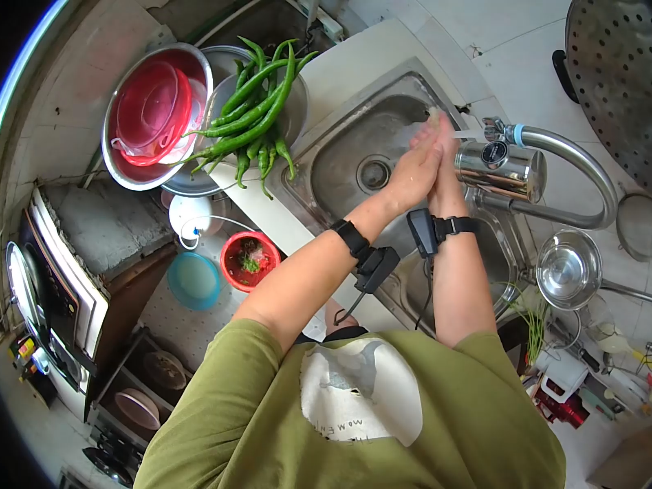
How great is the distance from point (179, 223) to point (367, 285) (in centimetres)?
88.4

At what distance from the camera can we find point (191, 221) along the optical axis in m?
0.898

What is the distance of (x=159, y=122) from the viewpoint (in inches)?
22.41

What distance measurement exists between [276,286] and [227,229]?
1081mm

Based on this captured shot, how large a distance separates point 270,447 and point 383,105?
0.650m

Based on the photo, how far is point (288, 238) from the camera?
0.485m

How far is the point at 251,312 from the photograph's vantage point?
0.890 ft

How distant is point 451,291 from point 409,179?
16.9 cm

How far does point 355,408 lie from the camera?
0.196m

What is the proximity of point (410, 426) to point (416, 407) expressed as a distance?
24 mm

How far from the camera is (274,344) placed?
0.257 metres

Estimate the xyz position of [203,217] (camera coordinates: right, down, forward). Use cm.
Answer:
(-48.4, -10.3, 90.1)

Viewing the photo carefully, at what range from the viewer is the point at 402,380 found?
0.246m

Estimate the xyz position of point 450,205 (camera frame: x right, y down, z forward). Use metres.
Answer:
(0.187, -0.060, 0.341)

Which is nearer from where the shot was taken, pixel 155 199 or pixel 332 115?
pixel 332 115

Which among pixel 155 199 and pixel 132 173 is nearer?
pixel 132 173

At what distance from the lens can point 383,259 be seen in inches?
12.91

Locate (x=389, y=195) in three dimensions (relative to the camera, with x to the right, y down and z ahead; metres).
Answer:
(0.084, -0.066, 0.325)

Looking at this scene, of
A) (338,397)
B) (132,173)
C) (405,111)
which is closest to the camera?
(338,397)

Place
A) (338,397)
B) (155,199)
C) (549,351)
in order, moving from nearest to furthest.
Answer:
(338,397) → (549,351) → (155,199)

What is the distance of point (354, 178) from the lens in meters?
0.623

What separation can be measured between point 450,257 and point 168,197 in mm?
1342
